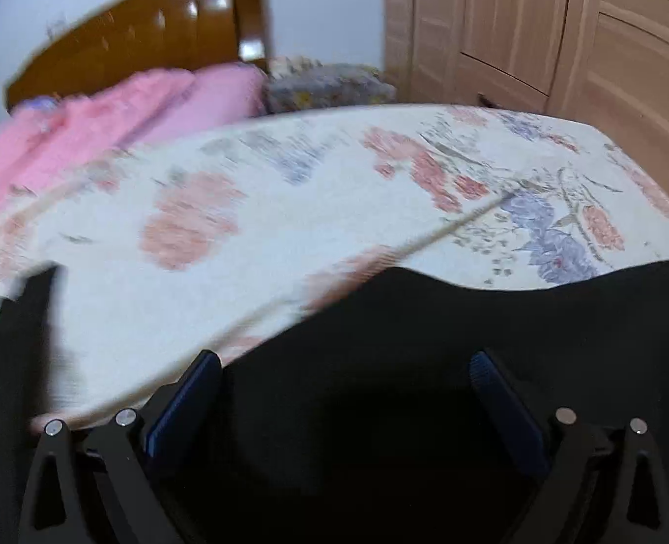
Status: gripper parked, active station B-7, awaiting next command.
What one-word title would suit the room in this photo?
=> Bedroom
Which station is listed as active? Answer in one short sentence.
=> The active station is B-7.
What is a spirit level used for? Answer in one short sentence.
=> It is used to check whether a surface is level or upright.
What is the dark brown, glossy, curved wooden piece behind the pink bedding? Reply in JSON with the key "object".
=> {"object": "headboard"}
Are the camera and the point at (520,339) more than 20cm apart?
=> no
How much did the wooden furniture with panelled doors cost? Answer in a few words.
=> Can't tell from the photo.
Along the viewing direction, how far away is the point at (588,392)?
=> The depth is 8.8cm.
